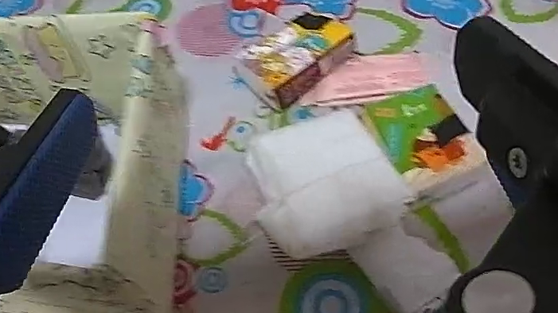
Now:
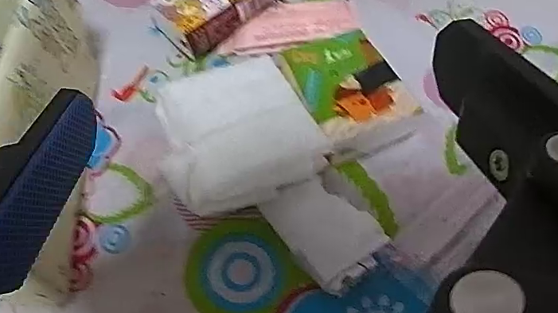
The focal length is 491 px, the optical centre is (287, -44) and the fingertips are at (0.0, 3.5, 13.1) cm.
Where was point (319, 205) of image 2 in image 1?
[401, 246]
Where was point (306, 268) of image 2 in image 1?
[389, 303]
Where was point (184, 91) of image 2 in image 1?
[274, 144]
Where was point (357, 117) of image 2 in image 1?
[433, 168]
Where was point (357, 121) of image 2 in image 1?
[434, 171]
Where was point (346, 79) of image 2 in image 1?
[423, 131]
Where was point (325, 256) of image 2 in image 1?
[407, 292]
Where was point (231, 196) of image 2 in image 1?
[325, 242]
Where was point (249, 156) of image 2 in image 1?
[338, 204]
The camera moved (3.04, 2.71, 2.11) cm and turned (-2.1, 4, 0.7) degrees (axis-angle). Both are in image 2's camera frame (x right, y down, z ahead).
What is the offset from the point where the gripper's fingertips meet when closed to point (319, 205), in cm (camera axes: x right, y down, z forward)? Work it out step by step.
In image 1: (401, 246)
Lens distortion: too large to triangulate
Depth ≈ 20.2 cm
Right of the camera ≈ 1.5 cm
Down from the camera ≈ 11.3 cm
From the fingertips = (right, down, depth) - fingertips = (1.5, 11.3, 20.2) - (0.0, 3.5, 13.1) = (1.5, 7.8, 7.1) cm
If I closed now, would that point be between the fingertips? no
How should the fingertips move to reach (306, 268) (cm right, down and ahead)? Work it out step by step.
In image 1: (389, 303)
Lens distortion: too large to triangulate
Depth ≈ 18.2 cm
Right of the camera ≈ 0.8 cm
Down from the camera ≈ 13.6 cm
From the fingertips = (right, down, depth) - fingertips = (0.8, 13.6, 18.2) - (0.0, 3.5, 13.1) = (0.8, 10.1, 5.1) cm
If I closed now, would that point be between the fingertips? no
